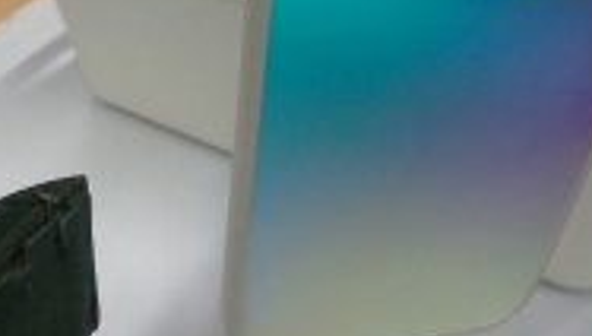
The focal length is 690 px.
As far as I can tell, the phone near x=419, y=112 is 124mm from the camera.
From the lens, the point at x=292, y=150 is about 122mm away.
The point at x=64, y=144 and the point at x=229, y=17 differ in depth, and the closer of them is the point at x=229, y=17.
The scene depth at the point at x=175, y=264 is 280mm.
The distance separating the phone near x=419, y=112 and the point at x=292, y=163 is roughly 24mm.
As far as I can tell, the point at x=188, y=7 is 266mm from the camera.
